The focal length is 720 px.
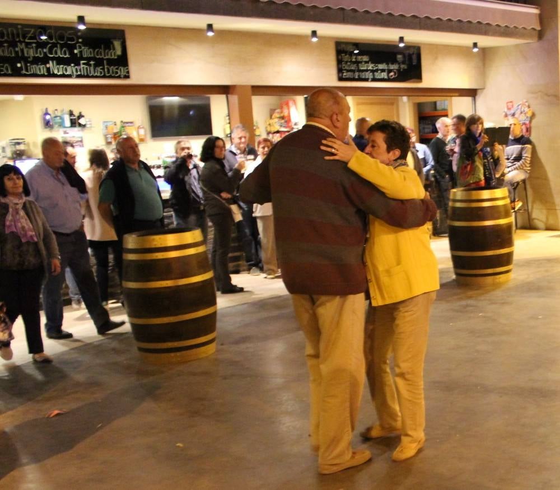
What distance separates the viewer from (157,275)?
5016 millimetres

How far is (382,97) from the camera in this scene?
13.6 m

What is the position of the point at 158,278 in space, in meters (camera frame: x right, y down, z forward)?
(-0.84, 0.23, 5.01)

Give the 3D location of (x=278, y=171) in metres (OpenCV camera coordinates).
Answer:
(-0.01, -0.32, 3.12)

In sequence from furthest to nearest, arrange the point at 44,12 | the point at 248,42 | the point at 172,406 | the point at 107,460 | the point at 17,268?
the point at 248,42
the point at 44,12
the point at 17,268
the point at 172,406
the point at 107,460

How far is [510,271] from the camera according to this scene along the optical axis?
23.3 feet

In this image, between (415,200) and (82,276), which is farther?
(82,276)

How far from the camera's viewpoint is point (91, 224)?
7.25 meters

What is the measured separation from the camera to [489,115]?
1225 cm

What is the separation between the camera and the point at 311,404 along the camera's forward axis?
337 cm

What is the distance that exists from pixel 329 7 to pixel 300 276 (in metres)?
6.17

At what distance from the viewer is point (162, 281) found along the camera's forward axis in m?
5.01

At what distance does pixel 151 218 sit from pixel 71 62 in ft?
7.76

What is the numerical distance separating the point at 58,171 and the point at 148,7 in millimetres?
2206

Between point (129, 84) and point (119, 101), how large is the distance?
98 centimetres

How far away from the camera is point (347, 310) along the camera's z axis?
3.13 m

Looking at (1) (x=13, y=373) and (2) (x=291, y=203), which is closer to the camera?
(2) (x=291, y=203)

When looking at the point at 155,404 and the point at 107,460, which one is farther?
the point at 155,404

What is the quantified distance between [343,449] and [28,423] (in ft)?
6.73

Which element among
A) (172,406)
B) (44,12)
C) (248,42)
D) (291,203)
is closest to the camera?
(291,203)

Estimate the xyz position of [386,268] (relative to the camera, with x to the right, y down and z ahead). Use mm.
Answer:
(480, 106, 3234)

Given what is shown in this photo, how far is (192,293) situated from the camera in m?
5.08

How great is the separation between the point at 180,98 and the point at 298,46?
5.78 feet
